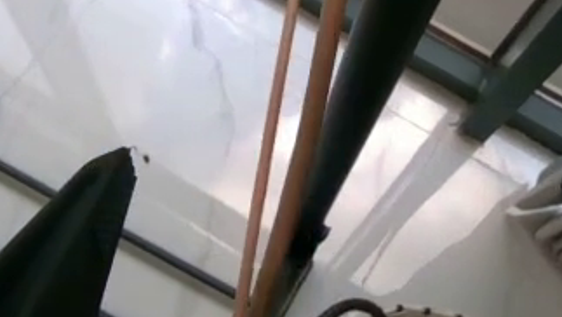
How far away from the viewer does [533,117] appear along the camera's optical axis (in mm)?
1257

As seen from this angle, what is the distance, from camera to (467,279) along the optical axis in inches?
45.91

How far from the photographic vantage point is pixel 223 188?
117.6cm

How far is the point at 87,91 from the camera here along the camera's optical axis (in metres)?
1.22

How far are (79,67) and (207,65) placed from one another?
0.904 feet

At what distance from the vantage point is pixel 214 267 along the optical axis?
1116 mm

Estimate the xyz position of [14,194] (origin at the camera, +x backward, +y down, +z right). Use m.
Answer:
(-1.129, 0.071, -0.523)

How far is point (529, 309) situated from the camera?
116.0 centimetres

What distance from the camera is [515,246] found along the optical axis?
1.21 metres

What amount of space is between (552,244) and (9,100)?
120.1 cm

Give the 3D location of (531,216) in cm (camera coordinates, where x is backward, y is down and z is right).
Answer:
(-121.1, 12.8, 55.2)

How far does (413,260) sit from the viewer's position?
1165 millimetres

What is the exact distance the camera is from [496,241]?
3.960 feet

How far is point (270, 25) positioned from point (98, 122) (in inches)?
17.54

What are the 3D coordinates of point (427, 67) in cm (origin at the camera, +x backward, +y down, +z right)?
(-128.9, -20.9, 33.8)

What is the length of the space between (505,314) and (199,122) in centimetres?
76.3

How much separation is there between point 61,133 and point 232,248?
1.402 ft

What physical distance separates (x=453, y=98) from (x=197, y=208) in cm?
64.1
